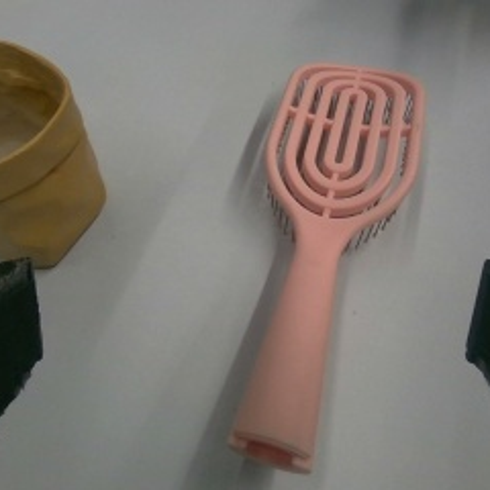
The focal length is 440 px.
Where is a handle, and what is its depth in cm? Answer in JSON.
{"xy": [272, 435], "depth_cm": 14.9}
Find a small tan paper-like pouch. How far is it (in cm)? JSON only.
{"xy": [3, 168], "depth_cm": 15.8}
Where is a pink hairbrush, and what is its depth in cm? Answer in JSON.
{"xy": [346, 137], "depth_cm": 22.9}
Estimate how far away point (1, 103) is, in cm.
20.7
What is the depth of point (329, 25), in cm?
32.5
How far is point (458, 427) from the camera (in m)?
0.19
